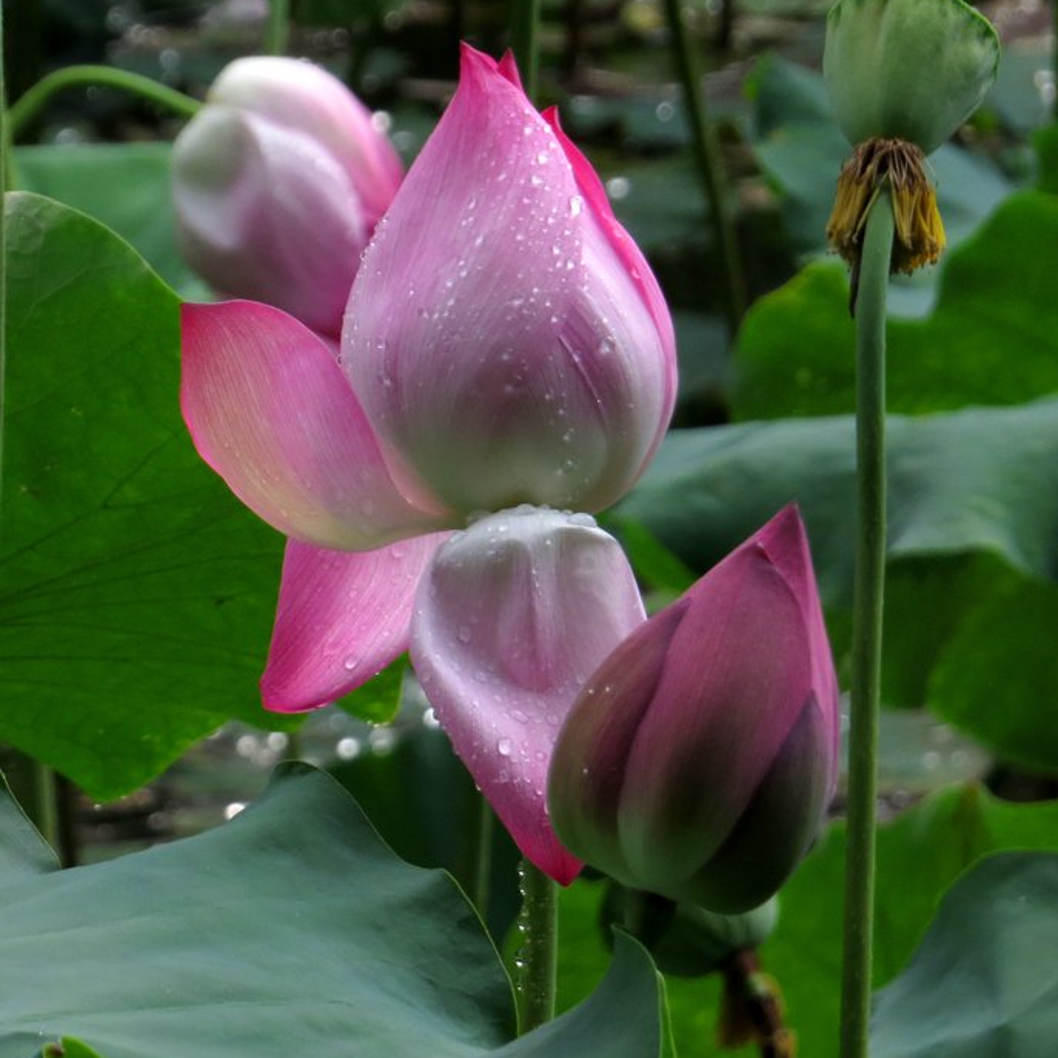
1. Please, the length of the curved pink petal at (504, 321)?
approximately 0.122 m
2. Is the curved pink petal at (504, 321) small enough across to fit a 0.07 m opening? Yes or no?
no
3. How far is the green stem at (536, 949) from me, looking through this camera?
approximately 0.912 m
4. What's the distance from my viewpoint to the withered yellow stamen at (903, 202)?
approximately 0.819 m
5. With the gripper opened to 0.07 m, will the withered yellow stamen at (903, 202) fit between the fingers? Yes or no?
yes
